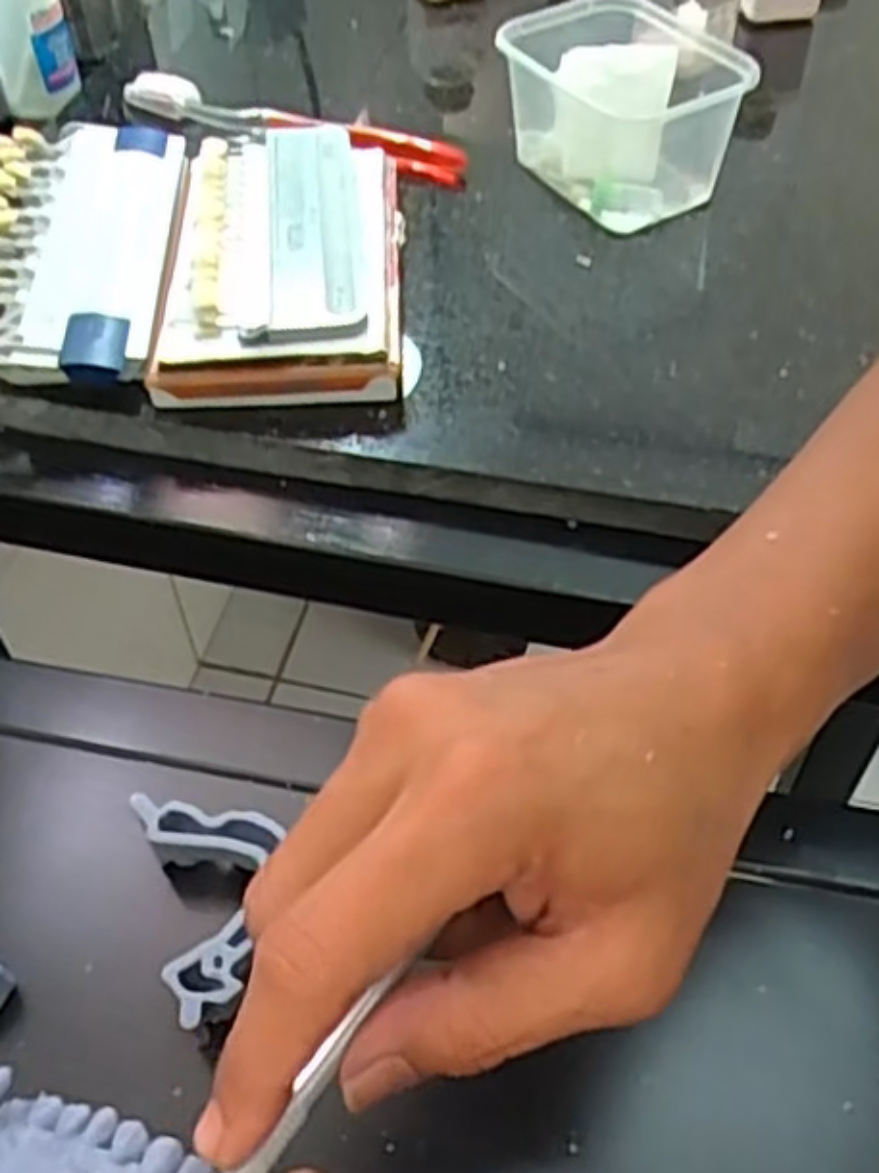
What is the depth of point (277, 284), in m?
0.447
